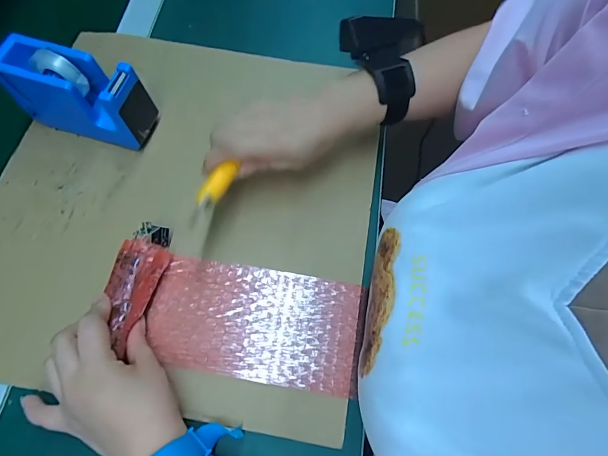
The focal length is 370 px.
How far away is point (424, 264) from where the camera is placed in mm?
220

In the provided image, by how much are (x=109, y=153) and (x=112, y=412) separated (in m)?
0.260

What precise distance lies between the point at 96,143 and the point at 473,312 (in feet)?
1.300

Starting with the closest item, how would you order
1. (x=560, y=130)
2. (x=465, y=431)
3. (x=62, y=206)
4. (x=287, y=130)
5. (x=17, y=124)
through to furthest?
(x=465, y=431)
(x=560, y=130)
(x=287, y=130)
(x=62, y=206)
(x=17, y=124)

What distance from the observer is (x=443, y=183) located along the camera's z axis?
0.241 metres

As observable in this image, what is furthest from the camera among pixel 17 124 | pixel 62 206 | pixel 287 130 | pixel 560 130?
pixel 17 124

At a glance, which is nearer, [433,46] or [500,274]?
[500,274]

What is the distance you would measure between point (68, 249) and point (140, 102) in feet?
0.517

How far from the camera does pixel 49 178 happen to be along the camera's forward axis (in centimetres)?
38.7

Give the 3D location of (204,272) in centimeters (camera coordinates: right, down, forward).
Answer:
(-9.4, 4.2, 35.1)

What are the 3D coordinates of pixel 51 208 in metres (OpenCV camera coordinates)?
(-0.252, -0.019, 0.372)

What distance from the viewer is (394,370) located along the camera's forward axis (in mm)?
210

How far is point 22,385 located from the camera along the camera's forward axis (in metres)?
0.312

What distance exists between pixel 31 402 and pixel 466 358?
320 mm

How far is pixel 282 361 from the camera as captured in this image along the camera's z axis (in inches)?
12.74

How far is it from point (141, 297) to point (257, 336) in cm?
10.4

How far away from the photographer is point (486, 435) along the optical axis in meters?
0.166

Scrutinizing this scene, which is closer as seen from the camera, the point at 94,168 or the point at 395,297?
the point at 395,297

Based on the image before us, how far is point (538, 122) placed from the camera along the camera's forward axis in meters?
0.212

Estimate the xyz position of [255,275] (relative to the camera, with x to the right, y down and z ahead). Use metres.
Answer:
(-0.046, 0.044, 0.351)

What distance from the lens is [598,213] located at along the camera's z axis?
163mm

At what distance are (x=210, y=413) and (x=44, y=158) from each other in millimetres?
315

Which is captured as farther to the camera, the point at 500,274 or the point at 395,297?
the point at 395,297
